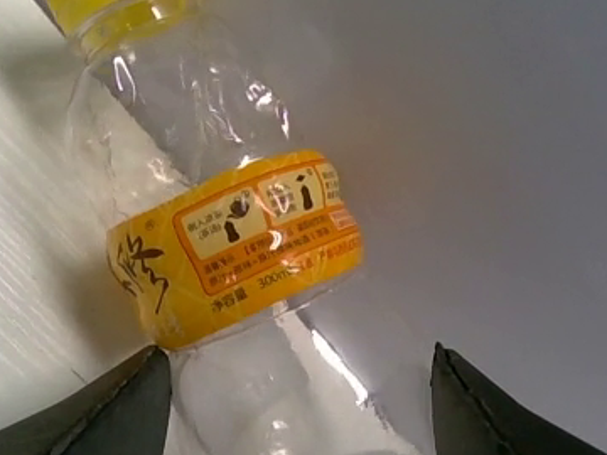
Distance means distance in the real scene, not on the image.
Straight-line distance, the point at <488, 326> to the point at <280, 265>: 90 mm.
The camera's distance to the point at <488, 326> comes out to 186 mm.
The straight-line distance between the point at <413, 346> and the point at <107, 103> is 116 mm.
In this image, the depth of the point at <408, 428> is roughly 227 mm.
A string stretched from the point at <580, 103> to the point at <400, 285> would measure 74 mm.
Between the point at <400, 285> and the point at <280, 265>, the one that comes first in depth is the point at <280, 265>.
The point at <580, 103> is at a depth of 139 mm.
